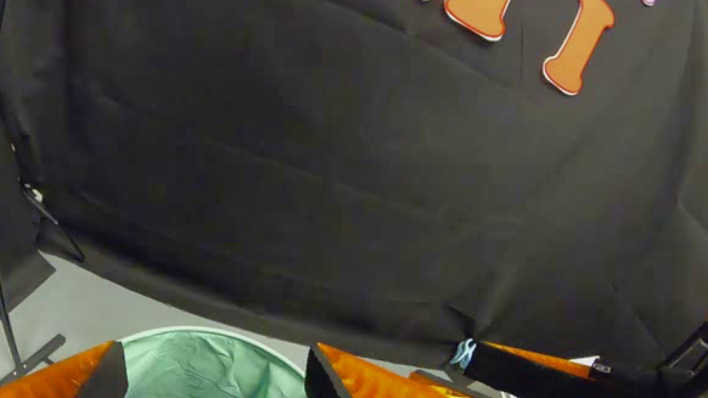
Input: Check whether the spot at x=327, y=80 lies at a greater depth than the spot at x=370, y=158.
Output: no
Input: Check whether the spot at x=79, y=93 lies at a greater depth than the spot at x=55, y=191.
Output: no
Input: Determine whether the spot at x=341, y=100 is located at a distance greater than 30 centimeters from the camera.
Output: yes
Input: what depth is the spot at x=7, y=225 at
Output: Close to 65.3 centimeters.
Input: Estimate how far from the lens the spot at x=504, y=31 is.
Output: About 66.9 centimeters.
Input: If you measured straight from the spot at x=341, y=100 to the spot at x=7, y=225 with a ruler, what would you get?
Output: Close to 84.5 centimeters.
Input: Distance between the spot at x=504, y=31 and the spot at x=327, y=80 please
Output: Somewhere around 38.3 centimeters.
